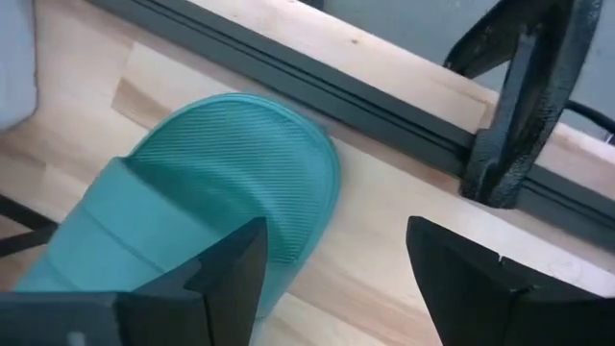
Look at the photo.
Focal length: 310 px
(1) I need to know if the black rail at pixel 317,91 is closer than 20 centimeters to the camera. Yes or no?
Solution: yes
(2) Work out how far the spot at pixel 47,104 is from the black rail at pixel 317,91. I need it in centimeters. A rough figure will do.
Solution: about 16 centimeters
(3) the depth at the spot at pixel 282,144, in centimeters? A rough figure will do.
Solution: about 15 centimeters
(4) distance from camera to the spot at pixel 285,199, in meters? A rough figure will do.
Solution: about 0.15 meters
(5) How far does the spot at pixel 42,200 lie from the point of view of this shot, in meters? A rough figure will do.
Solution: about 0.19 meters
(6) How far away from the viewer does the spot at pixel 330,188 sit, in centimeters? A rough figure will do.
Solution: about 15 centimeters
